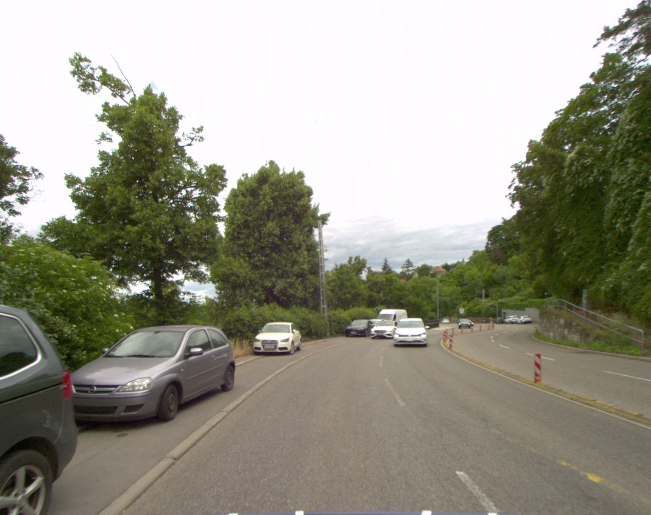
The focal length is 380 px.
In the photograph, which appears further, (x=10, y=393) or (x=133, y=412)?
(x=133, y=412)

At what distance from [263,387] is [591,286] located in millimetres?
23260

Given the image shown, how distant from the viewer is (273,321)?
20.1 metres

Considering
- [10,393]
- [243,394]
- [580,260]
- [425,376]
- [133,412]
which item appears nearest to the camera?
[10,393]

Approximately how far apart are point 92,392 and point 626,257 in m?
26.4

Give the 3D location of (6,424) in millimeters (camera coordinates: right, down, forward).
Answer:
(-2095, 1072, 2173)

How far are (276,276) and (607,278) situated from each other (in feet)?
67.3

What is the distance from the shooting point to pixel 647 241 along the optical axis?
19732 millimetres

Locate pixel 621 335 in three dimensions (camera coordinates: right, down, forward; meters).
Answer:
(12.28, 3.35, 16.32)

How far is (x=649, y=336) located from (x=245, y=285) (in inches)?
890

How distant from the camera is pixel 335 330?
107 feet

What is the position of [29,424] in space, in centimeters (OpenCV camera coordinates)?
(-209, 116, 235)

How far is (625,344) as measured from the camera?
16.4 metres

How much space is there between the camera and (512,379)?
9712 millimetres

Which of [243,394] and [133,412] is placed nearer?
[133,412]

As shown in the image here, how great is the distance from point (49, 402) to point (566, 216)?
28865 mm

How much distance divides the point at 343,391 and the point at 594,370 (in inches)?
336

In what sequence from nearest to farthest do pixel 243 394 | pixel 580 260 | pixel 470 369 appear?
pixel 243 394, pixel 470 369, pixel 580 260

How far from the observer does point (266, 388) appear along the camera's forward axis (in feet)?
28.2

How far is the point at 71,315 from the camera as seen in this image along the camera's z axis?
25.1 ft

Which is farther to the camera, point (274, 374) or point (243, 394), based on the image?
point (274, 374)

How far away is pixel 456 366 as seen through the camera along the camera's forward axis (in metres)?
12.7

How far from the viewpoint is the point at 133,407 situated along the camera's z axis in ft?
15.1
